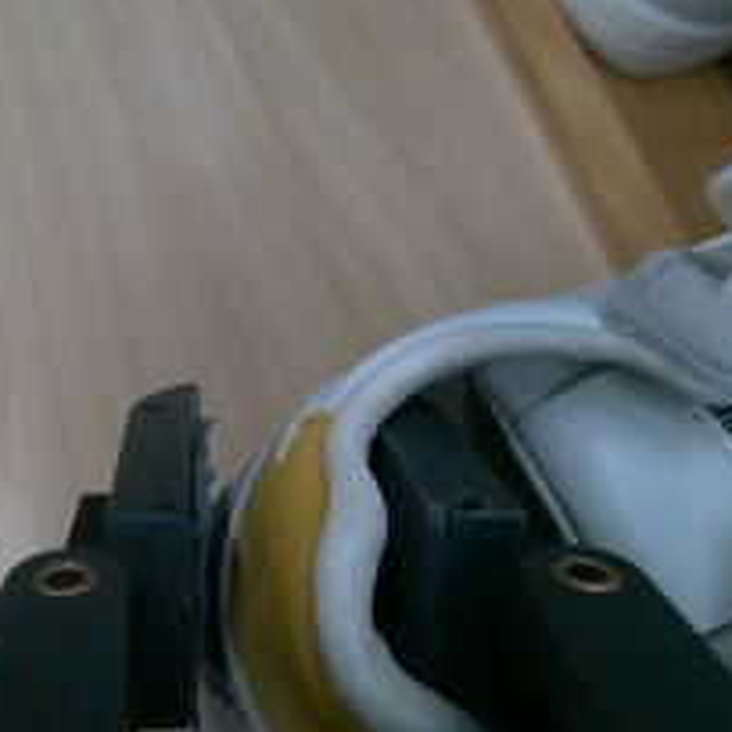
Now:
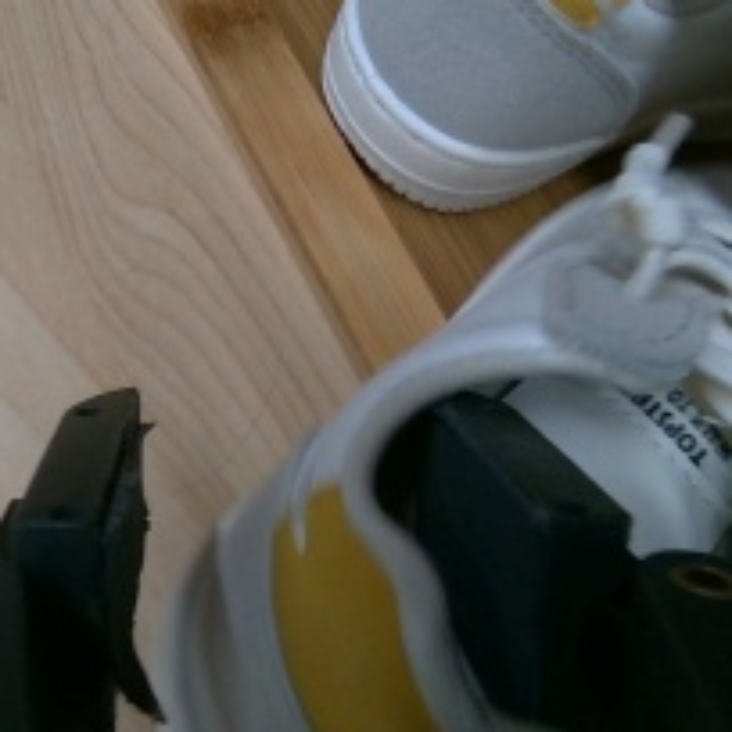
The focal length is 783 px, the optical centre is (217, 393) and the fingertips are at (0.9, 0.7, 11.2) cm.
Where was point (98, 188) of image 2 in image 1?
[394, 32]
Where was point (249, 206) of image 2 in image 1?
[490, 56]
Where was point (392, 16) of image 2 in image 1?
out of view
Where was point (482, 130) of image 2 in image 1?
out of view
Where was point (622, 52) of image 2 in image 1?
out of view
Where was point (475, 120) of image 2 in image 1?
out of view
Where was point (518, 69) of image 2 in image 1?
out of view
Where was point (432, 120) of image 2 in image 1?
out of view
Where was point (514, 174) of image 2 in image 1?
[685, 45]
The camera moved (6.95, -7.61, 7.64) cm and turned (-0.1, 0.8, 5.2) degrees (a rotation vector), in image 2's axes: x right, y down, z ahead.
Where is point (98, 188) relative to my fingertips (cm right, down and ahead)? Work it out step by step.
Match in image 1: (394, 32)
Lens distortion: small
With the camera's turn undone = (394, 32) rotated by (0.1, -0.8, -5.2) degrees = (349, 17)
Shift in x = 349 - 98 = 251 px
Pixels from centre = 349 - 217 = 132 px
Depth = (focal length · move right - pixels from centre · move ahead) / shift = (783 · 6.95 - 132 · 7.64) / 251 = (5441.85 - 1008.48) / 251 = 4433.37 / 251 = 17.7 cm
Right of the camera = (x - centre x) · depth / focal length = (98 - 217) · 17.7 / 783 = -2.7 cm
Down from the camera = (y - centre y) · depth / focal length = (188 - 393) · 17.7 / 783 = -4.6 cm
Offset = (right, down, depth) - fingertips = (-2.7, -4.6, 17.7) - (0.9, 0.7, 11.2) = (-3.6, -5.3, 6.5) cm
Between the fingers? no
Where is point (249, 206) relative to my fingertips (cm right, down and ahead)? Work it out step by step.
Match in image 1: (490, 56)
Lens distortion: small
With the camera's turn undone = (490, 56) rotated by (0.1, -0.8, -5.2) degrees = (446, 33)
Shift in x = 446 - 249 = 197 px
Pixels from centre = 446 - 217 = 229 px
Depth = (focal length · move right - pixels from centre · move ahead) / shift = (783 · 6.95 - 229 · 7.64) / 197 = (5441.85 - 1749.56) / 197 = 3692.29 / 197 = 18.7 cm
Right of the camera = (x - centre x) · depth / focal length = (249 - 217) · 18.7 / 783 = 0.8 cm
Down from the camera = (y - centre y) · depth / focal length = (206 - 393) · 18.7 / 783 = -4.5 cm
Offset = (right, down, depth) - fingertips = (0.8, -4.5, 18.7) - (0.9, 0.7, 11.2) = (-0.1, -5.2, 7.5) cm
Between the fingers? no
